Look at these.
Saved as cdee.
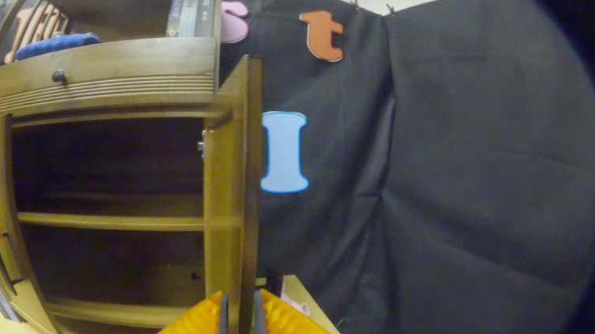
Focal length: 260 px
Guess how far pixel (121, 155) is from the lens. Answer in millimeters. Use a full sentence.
The camera's distance to pixel (121, 155) comes out to 562 mm.
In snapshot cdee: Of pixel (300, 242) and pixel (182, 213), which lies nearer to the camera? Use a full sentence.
Comparing pixel (300, 242) with pixel (182, 213), the nearer to the camera is pixel (182, 213).
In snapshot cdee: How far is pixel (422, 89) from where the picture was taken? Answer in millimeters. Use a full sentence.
The depth of pixel (422, 89) is 883 mm.
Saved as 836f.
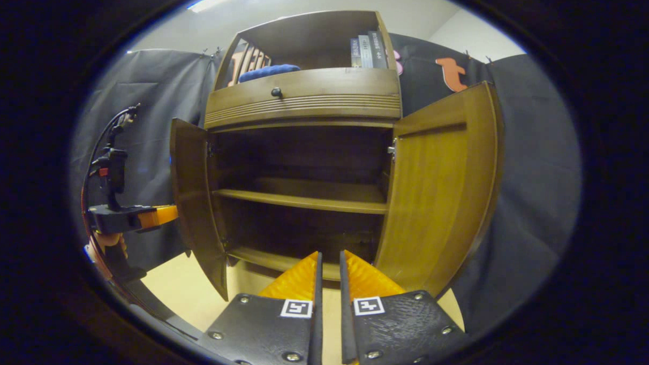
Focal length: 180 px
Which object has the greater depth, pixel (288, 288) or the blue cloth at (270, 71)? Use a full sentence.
Depth comparison of pixel (288, 288) and the blue cloth at (270, 71): the farther is the blue cloth at (270, 71).
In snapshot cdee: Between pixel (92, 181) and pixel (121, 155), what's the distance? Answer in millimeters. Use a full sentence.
Going straight from pixel (92, 181) to pixel (121, 155) covers 127 mm.
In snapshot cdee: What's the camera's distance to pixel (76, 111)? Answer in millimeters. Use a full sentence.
Pixel (76, 111) sits 288 mm from the camera.
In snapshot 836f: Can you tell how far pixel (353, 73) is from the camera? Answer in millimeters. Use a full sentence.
The scene depth at pixel (353, 73) is 311 mm.
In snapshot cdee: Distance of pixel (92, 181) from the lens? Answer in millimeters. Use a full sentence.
The picture puts pixel (92, 181) at a depth of 535 mm.
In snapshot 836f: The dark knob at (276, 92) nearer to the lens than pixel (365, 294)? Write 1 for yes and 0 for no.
0
